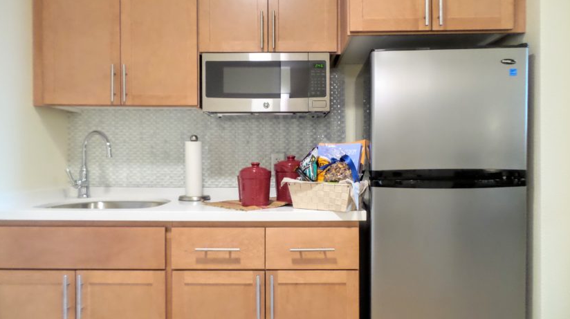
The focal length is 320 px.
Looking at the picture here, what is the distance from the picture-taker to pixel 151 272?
1.29 m

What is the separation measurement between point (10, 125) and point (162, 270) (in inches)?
39.7

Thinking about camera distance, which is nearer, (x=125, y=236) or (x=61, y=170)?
(x=125, y=236)

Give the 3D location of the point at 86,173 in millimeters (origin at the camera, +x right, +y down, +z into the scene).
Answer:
(-1089, 76, 1763)

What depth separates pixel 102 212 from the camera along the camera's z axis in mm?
1296

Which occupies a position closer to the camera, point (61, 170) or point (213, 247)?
point (213, 247)

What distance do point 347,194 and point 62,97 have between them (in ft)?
4.74

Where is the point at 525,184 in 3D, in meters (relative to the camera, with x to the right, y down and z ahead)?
(0.93, 0.10, 1.24)

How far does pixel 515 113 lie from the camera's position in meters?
1.23

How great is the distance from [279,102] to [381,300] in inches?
38.2

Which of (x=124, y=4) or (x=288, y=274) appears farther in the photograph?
(x=124, y=4)

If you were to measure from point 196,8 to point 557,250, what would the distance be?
74.0 inches

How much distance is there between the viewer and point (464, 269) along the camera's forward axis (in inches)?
48.4

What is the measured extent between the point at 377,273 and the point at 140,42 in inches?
59.3

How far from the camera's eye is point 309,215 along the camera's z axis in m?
1.27

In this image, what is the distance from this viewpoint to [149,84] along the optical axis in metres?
1.57

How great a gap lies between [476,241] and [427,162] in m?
0.36

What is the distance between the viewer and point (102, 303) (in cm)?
130

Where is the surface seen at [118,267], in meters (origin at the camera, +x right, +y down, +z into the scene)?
(-0.67, 0.43, 1.29)

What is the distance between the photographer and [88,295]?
4.26 ft

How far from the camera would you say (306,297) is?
1.28m
